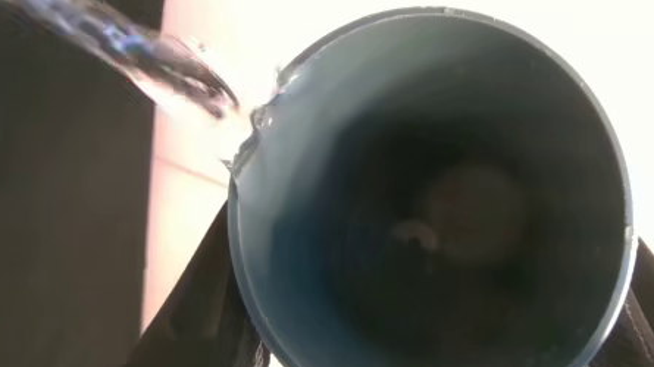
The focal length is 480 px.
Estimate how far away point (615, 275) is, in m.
0.08
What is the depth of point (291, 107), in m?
0.08
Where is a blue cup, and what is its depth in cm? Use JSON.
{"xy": [432, 215], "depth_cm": 14.3}
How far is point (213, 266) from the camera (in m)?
0.09
